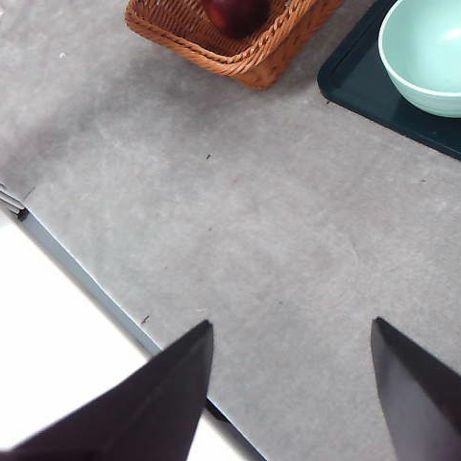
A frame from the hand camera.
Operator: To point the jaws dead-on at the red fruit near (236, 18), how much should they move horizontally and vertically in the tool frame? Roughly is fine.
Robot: left 5 cm; up 11 cm
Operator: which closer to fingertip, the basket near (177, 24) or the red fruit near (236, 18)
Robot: the red fruit
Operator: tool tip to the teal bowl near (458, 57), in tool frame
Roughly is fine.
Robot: right 14 cm; up 7 cm; forward 29 cm
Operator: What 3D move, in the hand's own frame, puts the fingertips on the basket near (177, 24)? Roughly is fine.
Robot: left 12 cm; up 11 cm; forward 42 cm
